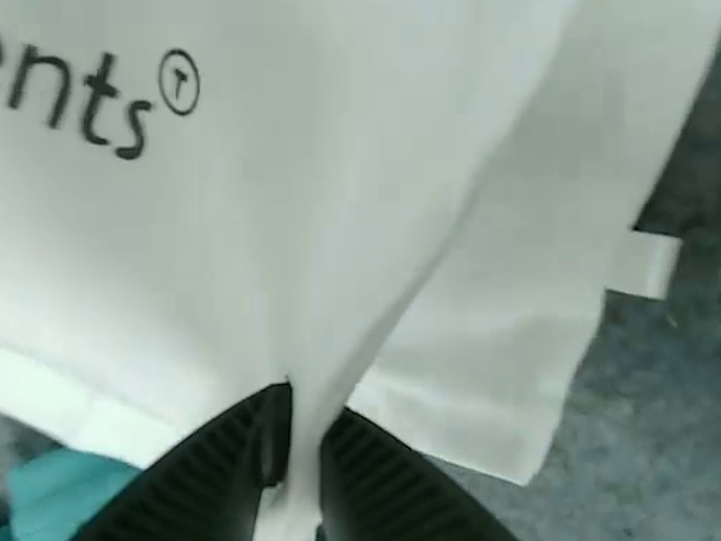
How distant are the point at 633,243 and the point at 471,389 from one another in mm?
52

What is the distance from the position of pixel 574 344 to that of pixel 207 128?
0.106 meters

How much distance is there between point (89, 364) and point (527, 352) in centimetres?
11.6

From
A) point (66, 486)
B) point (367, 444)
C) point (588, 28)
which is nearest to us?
point (367, 444)

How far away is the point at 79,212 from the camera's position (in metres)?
0.158

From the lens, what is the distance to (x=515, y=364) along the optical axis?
16.2 cm

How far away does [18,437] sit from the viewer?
176mm

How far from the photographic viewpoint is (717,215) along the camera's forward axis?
0.496 ft

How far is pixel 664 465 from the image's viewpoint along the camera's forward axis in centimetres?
17.3

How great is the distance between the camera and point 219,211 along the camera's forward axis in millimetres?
160

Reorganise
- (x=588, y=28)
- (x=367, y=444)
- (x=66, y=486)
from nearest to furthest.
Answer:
(x=367, y=444), (x=588, y=28), (x=66, y=486)

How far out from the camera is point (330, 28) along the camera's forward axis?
0.148 meters

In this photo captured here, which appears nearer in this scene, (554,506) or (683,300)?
(683,300)

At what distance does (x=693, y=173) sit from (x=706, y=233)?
0.015 m

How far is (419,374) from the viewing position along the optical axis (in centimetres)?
15.9

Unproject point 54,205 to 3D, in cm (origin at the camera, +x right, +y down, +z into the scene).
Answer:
(-7.7, -1.6, 15.7)

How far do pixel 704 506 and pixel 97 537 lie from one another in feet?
0.524

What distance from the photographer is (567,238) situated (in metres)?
0.154

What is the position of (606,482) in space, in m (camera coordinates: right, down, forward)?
(0.067, 0.058, 0.175)

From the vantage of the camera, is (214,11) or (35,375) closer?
(214,11)

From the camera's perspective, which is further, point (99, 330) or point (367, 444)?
point (99, 330)

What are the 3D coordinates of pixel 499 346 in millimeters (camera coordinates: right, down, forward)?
(35, 19, 161)
